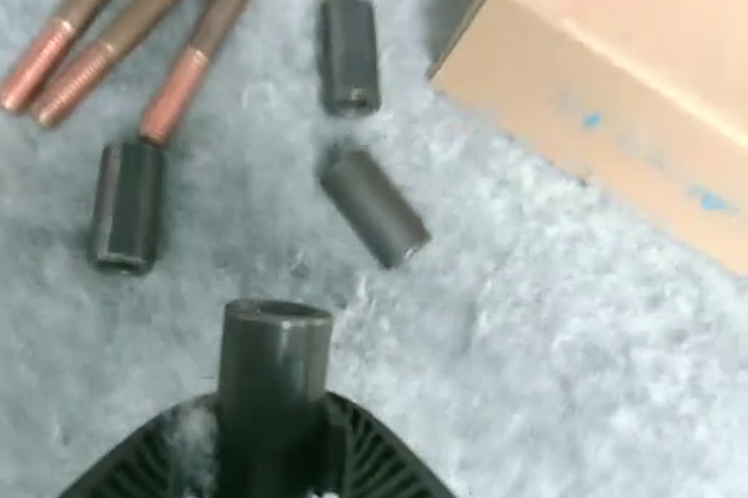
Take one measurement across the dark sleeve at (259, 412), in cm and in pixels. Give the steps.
Actual size ≈ 1.9 cm
Opposite edges: (219, 409), (326, 417)
Size in the image = √((326 - 219)² + (417 - 409)²) = 107 px
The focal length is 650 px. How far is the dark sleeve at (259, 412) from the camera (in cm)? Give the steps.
Depth = focal length × actual size / size in the image = 650 × 1.9 / 107 = 11.5 cm
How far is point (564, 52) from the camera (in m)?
0.17
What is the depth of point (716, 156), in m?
0.18
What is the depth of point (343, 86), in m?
0.20
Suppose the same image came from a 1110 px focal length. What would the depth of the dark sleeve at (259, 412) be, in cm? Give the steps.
Depth = focal length × actual size / size in the image = 1110 × 1.9 / 107 = 19.7 cm
